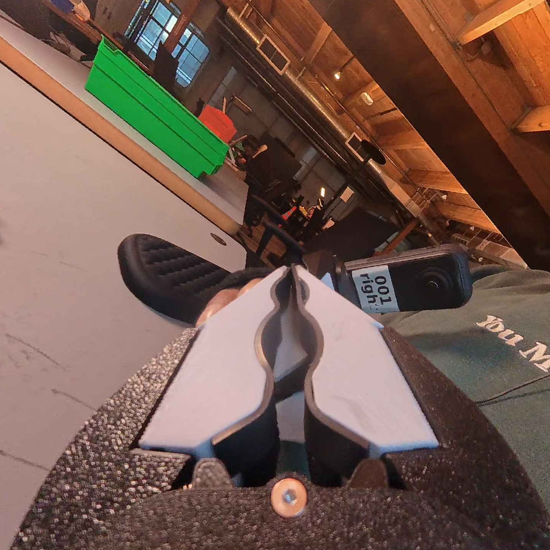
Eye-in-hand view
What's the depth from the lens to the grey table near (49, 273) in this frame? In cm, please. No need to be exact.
23 centimetres
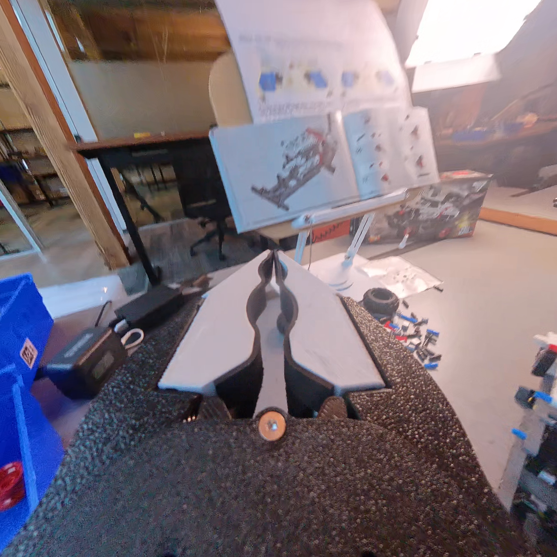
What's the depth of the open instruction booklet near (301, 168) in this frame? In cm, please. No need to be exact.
32 centimetres
